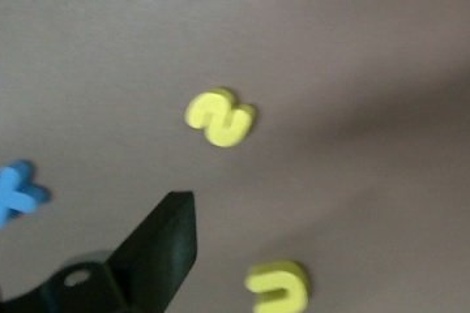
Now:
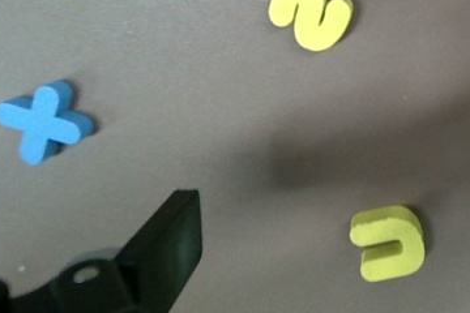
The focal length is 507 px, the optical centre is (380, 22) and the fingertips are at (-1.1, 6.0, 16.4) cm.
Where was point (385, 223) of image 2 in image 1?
[274, 275]
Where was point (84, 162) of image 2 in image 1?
[38, 226]
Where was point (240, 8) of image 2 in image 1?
[166, 111]
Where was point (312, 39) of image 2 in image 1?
[221, 138]
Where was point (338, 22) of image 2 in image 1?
[240, 127]
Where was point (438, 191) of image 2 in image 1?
[322, 246]
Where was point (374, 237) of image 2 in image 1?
[265, 286]
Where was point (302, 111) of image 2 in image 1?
[213, 189]
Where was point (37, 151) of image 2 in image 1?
out of view
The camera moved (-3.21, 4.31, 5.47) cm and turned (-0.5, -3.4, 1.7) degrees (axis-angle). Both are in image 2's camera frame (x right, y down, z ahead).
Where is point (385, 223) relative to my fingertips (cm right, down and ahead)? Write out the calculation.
Same point in image 1: (274, 275)
Lens distortion: small
Without the rotation = (274, 275) rotated by (0.5, 3.4, -1.7) degrees = (313, 270)
Shift in x = 313 - 385 = -72 px
Pixels from centre = 313 - 380 = -67 px
Depth = (focal length · move right - pixels from centre · move ahead) / shift = (507 · (-3.21) - (-67) · 5.47) / (-72) = (-1627.47 - (-366.49)) / (-72) = -1260.98 / (-72) = 17.5 cm
Right of the camera = (x - centre x) · depth / focal length = (385 - 380) · 17.5 / 507 = 0.2 cm
Down from the camera = (y - centre y) · depth / focal length = (223 - 22) · 17.5 / 507 = 6.9 cm
From the fingertips = (right, down, depth) - fingertips = (0.2, 6.9, 17.5) - (-1.1, 6.0, 16.4) = (1.3, 0.9, 1.1) cm
Between the fingers? maybe
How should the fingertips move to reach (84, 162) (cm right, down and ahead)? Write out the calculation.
Same point in image 1: (38, 226)
Lens distortion: small
Without the rotation = (38, 226) rotated by (0.5, 3.4, -1.7) degrees = (87, 223)
Shift in y = 223 - 162 = 61 px
Pixels from centre = 223 - 22 = 201 px
Depth = (focal length · move down - pixels from centre · move ahead) / shift = (507 · 4.31 - 201 · 5.47) / 61 = (2185.17 - 1099.47) / 61 = 1085.7 / 61 = 17.8 cm
Right of the camera ≈ -10.5 cm
Down from the camera ≈ 5.0 cm
From the fingertips = (right, down, depth) - fingertips = (-10.5, 5.0, 17.8) - (-1.1, 6.0, 16.4) = (-9.4, -1.0, 1.4) cm
Between the fingers? no
